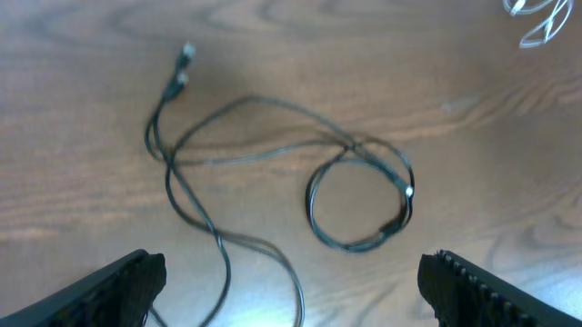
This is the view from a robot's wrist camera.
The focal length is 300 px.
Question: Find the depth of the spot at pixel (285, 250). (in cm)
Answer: About 37.1 centimeters

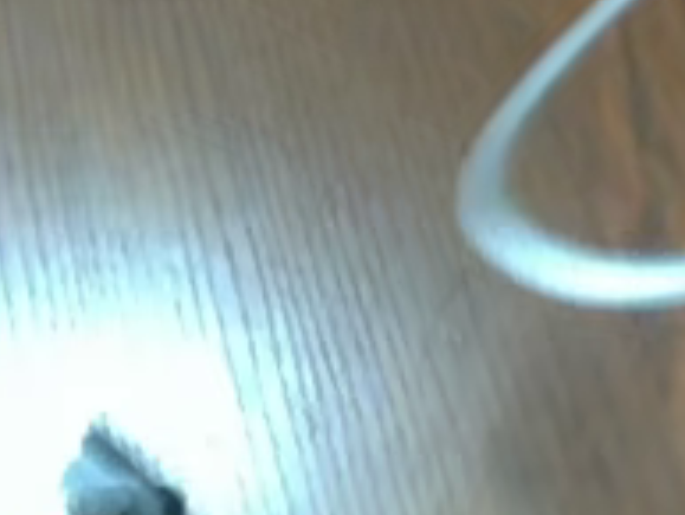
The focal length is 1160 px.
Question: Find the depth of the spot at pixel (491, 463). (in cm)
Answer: About 24.5 centimeters

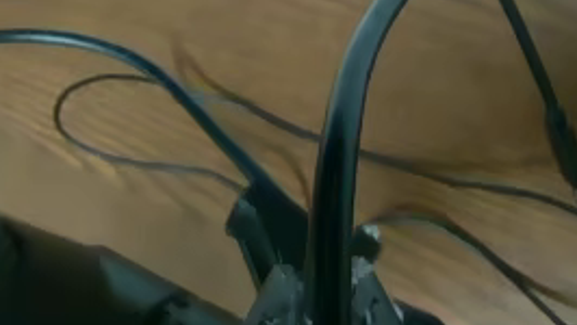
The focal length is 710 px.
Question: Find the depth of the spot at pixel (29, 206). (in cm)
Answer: About 70.0 centimeters

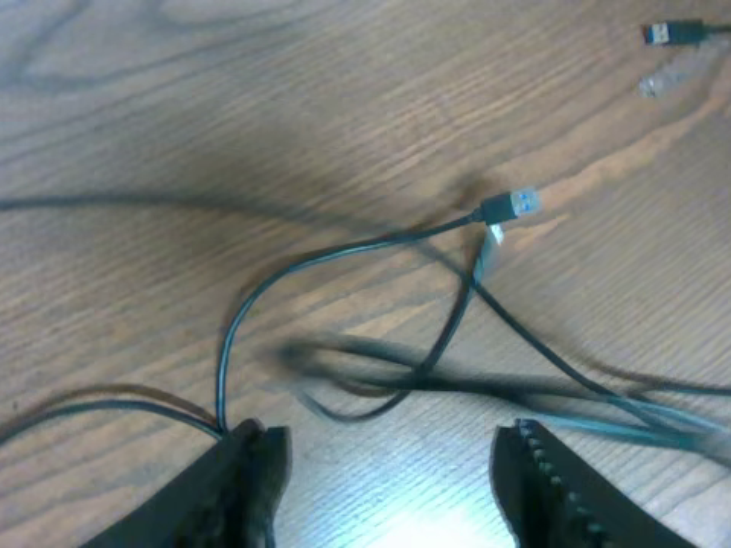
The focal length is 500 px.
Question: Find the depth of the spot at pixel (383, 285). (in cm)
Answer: About 28.6 centimeters

